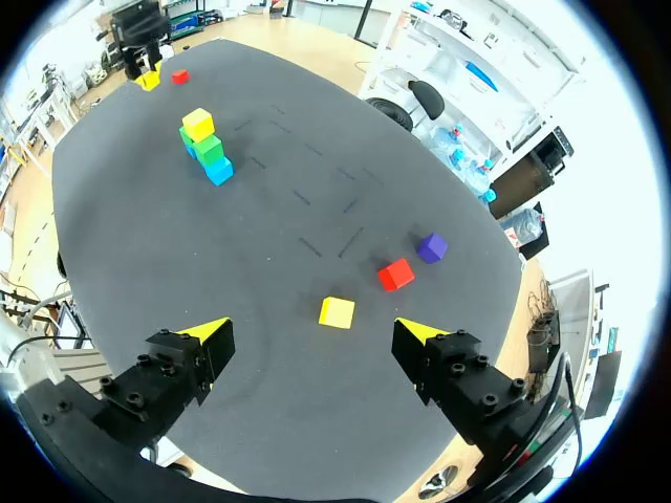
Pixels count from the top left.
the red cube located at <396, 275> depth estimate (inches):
10.2
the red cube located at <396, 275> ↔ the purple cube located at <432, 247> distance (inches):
3.0
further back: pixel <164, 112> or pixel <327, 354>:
pixel <164, 112>
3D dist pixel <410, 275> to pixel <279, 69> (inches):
21.1
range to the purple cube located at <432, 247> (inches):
11.2
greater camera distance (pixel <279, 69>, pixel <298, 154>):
pixel <279, 69>
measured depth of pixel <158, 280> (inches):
8.9
